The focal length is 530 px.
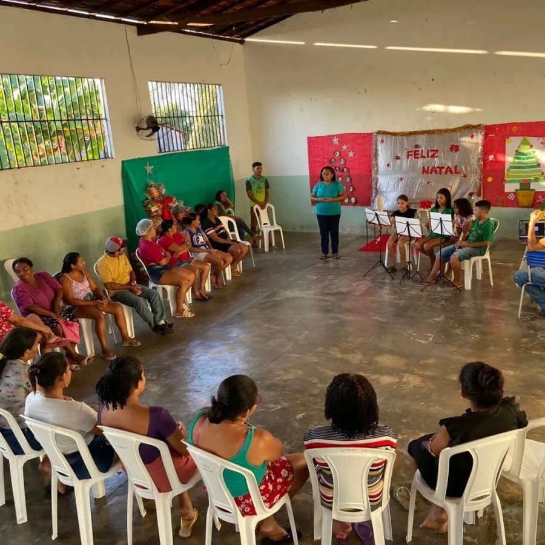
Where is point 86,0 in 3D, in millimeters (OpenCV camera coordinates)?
(-2108, -3082, 6016)

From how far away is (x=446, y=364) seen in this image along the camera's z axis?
13.4 ft

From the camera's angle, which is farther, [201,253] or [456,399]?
[201,253]

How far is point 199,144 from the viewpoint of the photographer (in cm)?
859

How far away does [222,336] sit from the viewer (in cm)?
505

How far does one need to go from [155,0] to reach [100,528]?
238 inches

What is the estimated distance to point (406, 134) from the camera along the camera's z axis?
327 inches

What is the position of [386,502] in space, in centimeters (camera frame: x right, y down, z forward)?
(46, 93, 215)

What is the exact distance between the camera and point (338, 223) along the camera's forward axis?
748 centimetres

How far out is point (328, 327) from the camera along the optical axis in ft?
16.6

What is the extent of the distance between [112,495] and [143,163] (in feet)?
17.4

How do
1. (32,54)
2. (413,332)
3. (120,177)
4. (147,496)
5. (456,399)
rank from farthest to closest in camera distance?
(120,177)
(32,54)
(413,332)
(456,399)
(147,496)

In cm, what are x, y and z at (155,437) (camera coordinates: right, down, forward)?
(-51, 72, 232)

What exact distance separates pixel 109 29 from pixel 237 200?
351cm

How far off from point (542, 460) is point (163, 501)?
1.64m

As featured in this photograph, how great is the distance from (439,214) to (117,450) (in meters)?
4.55

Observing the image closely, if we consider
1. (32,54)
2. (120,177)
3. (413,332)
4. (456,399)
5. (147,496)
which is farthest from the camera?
(120,177)

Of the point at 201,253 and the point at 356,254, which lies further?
the point at 356,254

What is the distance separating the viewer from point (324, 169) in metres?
7.21

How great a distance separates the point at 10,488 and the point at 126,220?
15.1 feet

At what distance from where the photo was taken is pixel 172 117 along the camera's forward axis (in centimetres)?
803

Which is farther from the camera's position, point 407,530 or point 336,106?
point 336,106

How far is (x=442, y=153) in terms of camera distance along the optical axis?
8.16 metres
